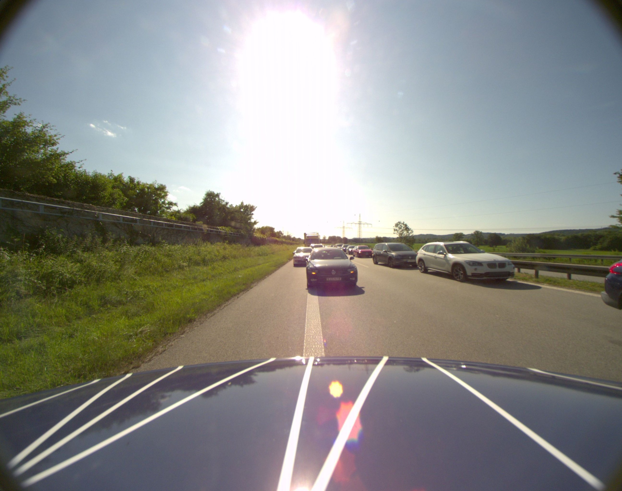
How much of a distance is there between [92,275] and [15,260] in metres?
1.40

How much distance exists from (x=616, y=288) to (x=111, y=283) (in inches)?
459

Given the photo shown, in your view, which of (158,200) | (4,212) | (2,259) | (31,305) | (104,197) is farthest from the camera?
(158,200)

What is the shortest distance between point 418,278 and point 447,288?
89.6 inches

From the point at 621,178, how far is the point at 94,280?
3437cm

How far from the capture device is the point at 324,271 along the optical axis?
7364 millimetres

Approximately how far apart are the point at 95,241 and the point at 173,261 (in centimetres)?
288

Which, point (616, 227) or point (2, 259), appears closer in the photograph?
point (2, 259)

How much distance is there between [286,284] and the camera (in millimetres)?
9421

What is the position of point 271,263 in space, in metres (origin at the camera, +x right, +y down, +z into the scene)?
(-3.87, 1.47, 20.56)

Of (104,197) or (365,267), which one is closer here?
(104,197)

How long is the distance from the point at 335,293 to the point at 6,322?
7.32 m

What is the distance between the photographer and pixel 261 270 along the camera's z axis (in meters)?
14.1

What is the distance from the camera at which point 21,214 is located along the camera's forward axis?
18.9 feet

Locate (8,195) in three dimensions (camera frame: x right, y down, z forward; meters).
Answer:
(-8.80, -1.53, 6.32)

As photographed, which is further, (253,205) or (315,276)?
(253,205)

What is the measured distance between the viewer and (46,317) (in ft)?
15.0

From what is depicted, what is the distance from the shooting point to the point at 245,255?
20317 mm

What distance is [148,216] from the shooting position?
40.4ft

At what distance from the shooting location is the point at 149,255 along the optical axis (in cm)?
899

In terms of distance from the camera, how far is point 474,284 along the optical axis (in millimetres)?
8312

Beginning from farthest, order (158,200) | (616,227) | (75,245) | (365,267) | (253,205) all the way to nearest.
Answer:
1. (253,205)
2. (616,227)
3. (365,267)
4. (158,200)
5. (75,245)

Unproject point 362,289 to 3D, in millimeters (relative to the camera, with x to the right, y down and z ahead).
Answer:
(1840, 1520, 7960)
